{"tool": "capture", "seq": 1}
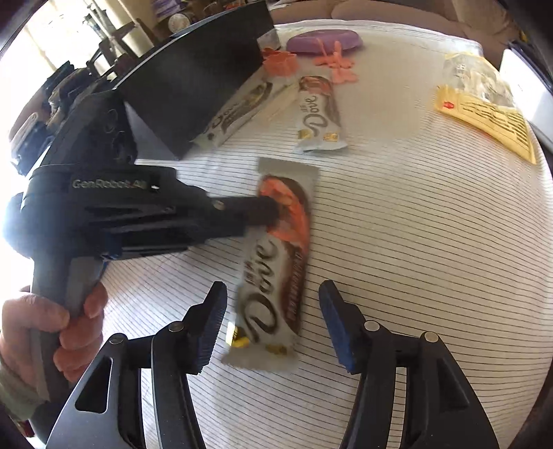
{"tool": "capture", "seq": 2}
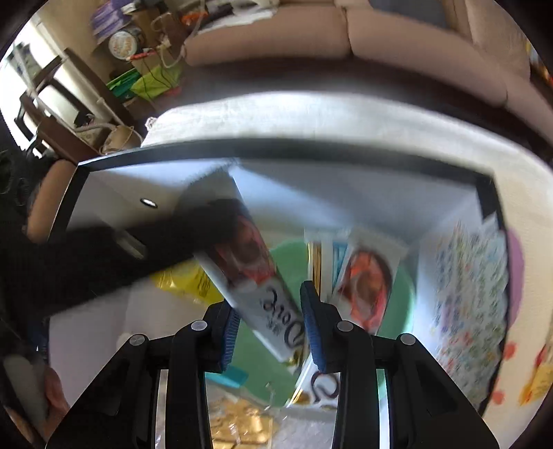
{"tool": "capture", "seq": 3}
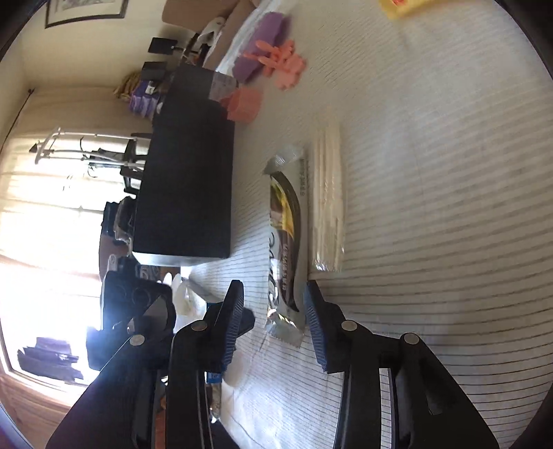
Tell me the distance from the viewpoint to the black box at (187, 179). 24.6 cm
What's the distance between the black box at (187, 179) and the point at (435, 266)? 25.9 cm
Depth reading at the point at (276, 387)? 15.6 cm
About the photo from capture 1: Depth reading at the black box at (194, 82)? 19.3 cm
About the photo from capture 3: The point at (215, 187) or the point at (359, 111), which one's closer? the point at (359, 111)
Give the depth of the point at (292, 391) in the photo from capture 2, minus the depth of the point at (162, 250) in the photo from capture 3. -10.1 cm
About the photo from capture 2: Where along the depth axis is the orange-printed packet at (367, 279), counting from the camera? 12.4 cm
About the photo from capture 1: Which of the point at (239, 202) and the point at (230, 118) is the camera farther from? the point at (230, 118)
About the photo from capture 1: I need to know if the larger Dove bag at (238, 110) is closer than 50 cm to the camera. yes
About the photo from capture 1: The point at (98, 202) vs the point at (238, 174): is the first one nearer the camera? yes
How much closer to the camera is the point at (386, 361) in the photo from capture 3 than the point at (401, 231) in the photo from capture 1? 6.2 cm
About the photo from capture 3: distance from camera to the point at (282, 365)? 15.3 cm
